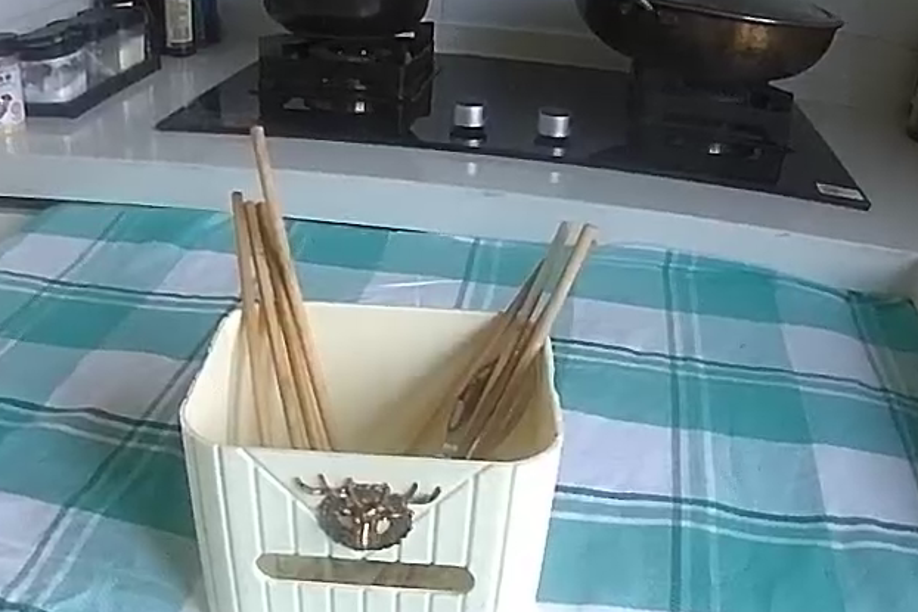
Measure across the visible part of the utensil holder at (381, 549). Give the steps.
Physical size ≈ 15.3 cm
Edges: (187, 469), (554, 491)
Apparent size = √((554 − 187)² + (491 − 469)²) = 368 px
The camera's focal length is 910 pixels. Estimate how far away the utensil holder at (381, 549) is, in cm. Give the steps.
Distance = focal length × physical size / apparent size = 910 × 15.3 / 368 = 37.8 cm
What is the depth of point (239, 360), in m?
0.443
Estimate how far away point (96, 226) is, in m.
0.827
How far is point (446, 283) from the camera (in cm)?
74.8
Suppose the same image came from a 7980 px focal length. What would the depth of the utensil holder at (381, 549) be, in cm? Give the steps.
Distance = focal length × physical size / apparent size = 7980 × 15.3 / 368 = 331.8 cm
